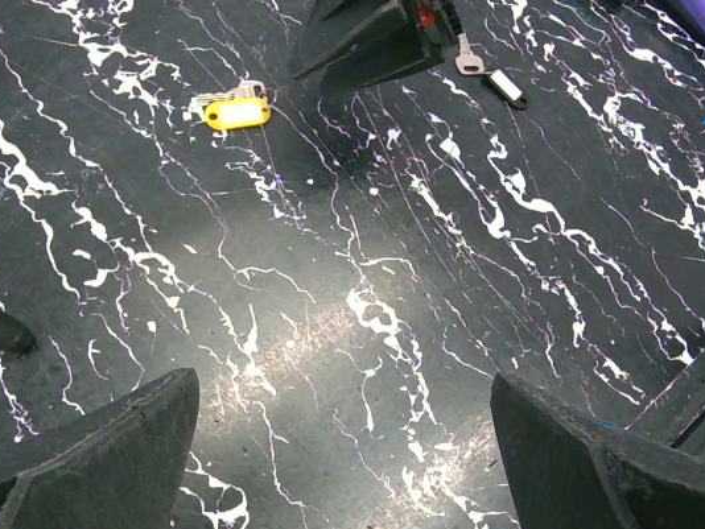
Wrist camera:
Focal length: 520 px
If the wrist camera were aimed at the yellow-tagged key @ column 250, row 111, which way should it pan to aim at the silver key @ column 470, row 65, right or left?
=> Right.
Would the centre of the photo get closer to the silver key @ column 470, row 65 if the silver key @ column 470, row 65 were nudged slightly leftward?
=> Yes.
